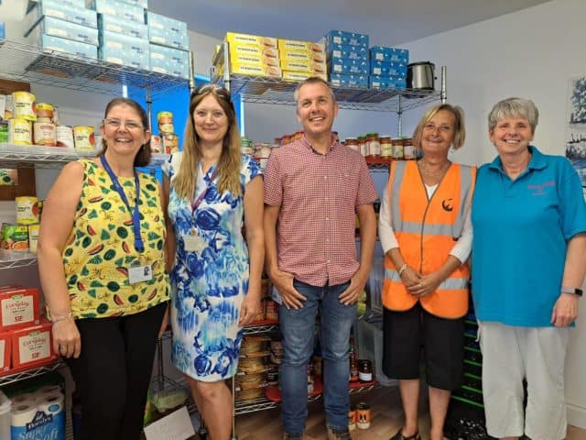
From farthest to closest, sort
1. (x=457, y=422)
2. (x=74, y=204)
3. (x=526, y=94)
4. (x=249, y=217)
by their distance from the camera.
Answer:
1. (x=526, y=94)
2. (x=457, y=422)
3. (x=249, y=217)
4. (x=74, y=204)

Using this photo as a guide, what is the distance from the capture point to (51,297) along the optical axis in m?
1.33

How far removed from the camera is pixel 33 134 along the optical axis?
1650mm

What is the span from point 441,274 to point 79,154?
1.64 meters

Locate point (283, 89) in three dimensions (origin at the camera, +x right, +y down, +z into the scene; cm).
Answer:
(-6, -78, 244)

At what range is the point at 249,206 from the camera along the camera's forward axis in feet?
5.39

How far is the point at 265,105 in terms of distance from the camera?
325 centimetres

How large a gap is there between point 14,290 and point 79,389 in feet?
1.76

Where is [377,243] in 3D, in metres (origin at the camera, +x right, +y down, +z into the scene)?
(0.68, 0.19, 3.27)

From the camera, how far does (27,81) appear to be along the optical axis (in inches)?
76.8

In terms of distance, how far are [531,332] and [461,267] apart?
0.37 m

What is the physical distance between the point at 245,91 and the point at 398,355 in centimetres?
174

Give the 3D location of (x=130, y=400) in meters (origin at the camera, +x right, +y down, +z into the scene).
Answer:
(-0.60, 0.66, 1.50)

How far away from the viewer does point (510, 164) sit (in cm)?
173

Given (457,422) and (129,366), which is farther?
(457,422)

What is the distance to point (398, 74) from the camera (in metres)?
2.52

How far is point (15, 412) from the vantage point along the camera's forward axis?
162 centimetres

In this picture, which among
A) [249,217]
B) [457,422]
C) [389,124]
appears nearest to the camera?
[249,217]

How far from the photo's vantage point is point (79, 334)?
53.5 inches

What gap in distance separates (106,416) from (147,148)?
0.98 m

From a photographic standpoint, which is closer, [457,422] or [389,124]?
[457,422]

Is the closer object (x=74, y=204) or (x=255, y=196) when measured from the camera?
(x=74, y=204)

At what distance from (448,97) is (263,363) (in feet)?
7.17
